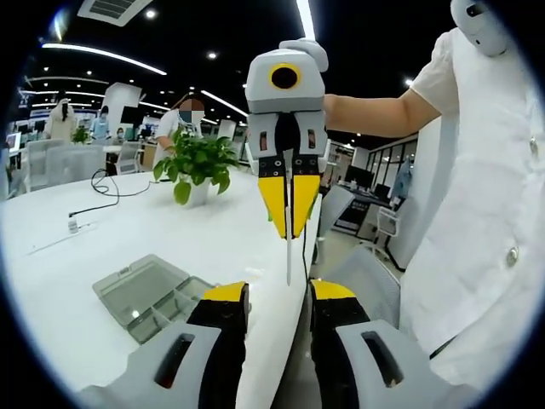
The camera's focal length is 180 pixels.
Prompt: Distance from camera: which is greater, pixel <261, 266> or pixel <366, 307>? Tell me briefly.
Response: Looks like pixel <261, 266>.

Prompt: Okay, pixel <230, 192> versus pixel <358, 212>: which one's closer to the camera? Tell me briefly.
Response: Pixel <230, 192> is closest.

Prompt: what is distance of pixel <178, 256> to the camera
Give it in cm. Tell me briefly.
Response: Its depth is about 36.9 cm.

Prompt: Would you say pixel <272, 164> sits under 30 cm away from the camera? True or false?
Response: true

